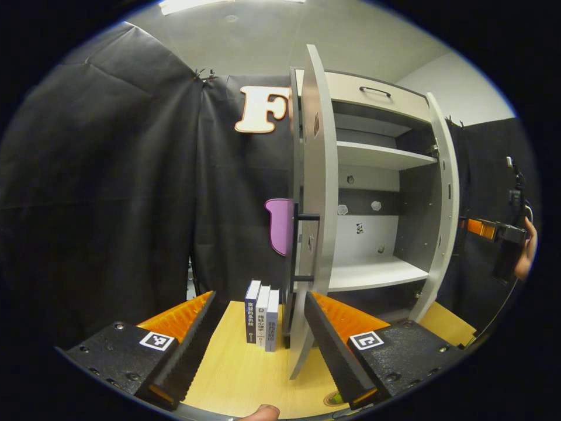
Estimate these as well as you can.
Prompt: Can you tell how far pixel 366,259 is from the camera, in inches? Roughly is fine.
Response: 27 inches.

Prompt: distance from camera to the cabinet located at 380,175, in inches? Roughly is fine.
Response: Its depth is about 28 inches.

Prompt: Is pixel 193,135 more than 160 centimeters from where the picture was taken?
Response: no

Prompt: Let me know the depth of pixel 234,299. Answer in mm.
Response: I'd say 842 millimeters.

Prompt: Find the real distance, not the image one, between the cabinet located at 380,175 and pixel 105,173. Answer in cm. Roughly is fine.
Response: That's roughly 93 centimeters.

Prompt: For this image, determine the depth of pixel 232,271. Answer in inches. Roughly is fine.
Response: Close to 32 inches.

